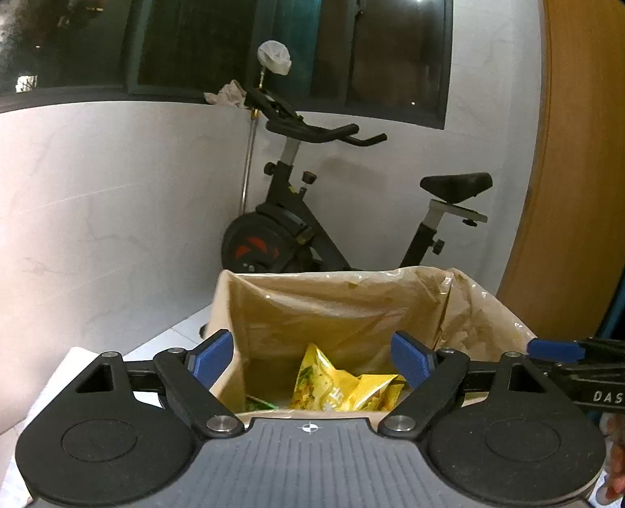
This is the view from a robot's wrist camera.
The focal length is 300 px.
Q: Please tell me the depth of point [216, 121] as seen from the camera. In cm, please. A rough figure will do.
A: 120 cm
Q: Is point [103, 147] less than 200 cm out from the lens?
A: yes
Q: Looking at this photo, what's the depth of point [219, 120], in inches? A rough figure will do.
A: 48 in
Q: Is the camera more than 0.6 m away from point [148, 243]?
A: yes
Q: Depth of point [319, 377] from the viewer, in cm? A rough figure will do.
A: 32 cm
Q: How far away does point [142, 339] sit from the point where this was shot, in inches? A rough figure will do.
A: 44 in
